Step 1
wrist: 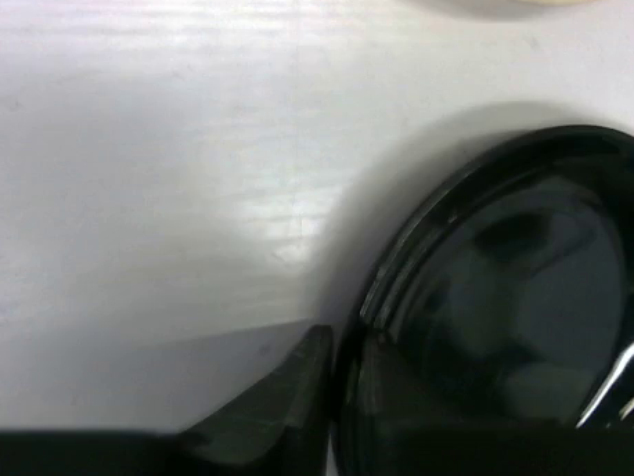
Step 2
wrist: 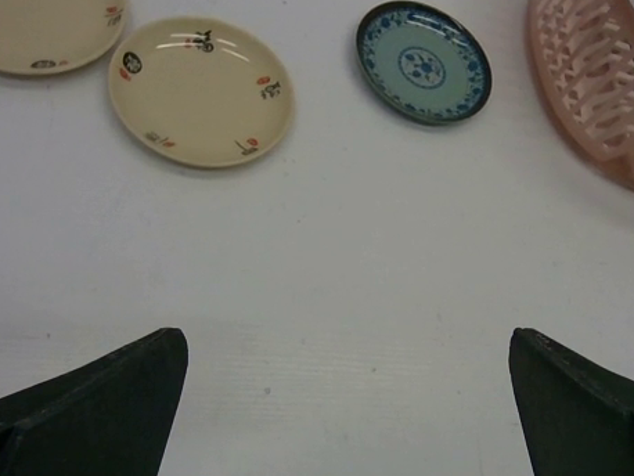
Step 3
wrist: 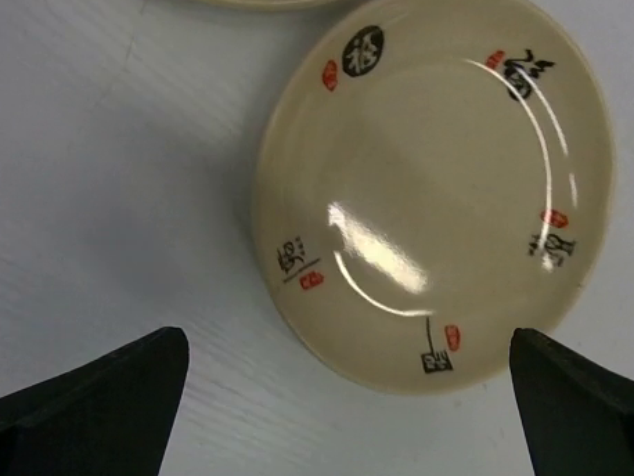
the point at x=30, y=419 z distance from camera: 9 cm
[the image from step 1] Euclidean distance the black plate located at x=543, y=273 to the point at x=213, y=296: 10 cm
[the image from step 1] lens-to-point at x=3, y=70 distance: 11 cm
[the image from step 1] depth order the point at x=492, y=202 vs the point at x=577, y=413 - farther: The point at x=577, y=413
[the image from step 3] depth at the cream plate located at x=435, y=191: 21 cm
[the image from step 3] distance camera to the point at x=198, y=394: 20 cm
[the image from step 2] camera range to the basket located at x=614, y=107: 50 cm
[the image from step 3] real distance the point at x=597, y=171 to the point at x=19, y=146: 21 cm
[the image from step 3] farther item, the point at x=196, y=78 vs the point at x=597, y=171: The point at x=597, y=171
